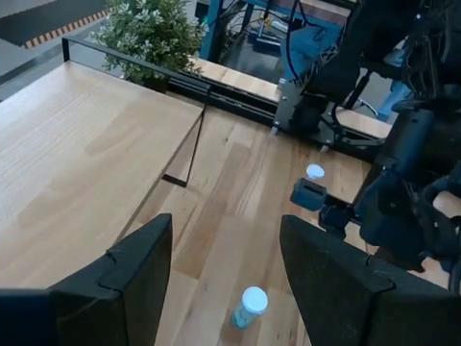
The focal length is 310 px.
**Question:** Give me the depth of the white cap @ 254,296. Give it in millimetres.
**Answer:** approximately 326 mm

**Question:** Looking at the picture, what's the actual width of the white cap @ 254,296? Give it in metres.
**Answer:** approximately 0.027 m

